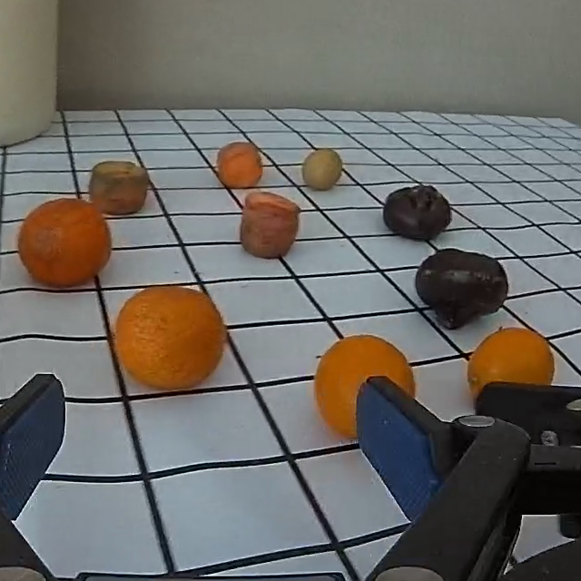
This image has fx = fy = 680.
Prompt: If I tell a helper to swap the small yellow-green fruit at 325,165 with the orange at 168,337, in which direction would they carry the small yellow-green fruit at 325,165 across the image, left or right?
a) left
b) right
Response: a

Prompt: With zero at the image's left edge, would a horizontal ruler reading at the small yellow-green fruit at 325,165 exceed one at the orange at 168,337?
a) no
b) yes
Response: b

